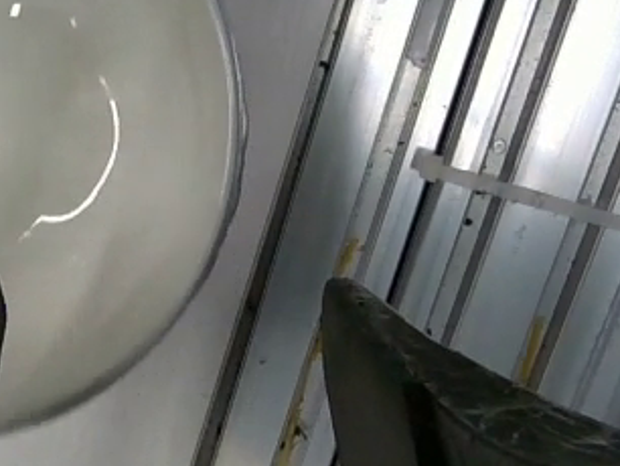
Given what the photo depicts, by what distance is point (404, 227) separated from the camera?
25.5 cm

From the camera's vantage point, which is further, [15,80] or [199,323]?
[199,323]

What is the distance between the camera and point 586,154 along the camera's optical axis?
24.7 cm

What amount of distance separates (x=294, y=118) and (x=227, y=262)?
5.1 cm

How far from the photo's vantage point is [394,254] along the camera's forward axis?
0.257 m

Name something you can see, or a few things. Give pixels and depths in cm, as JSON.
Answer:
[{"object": "metal frame rails", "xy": [568, 116], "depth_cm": 24.5}]

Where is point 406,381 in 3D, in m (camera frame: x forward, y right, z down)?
(0.096, 0.011, 0.017)

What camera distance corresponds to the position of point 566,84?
0.798 ft

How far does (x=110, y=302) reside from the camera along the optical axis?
16.8 centimetres

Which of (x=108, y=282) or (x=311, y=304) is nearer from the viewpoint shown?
(x=108, y=282)

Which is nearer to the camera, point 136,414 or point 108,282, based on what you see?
point 108,282

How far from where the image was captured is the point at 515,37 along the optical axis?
24.1 centimetres

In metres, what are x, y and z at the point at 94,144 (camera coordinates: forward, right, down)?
(0.187, -0.052, -0.021)

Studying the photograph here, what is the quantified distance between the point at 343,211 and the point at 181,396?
0.083m

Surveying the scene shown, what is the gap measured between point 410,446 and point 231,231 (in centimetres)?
16.9

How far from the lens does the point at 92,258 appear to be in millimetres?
179

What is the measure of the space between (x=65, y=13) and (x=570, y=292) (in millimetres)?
171

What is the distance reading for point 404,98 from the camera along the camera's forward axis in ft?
0.807
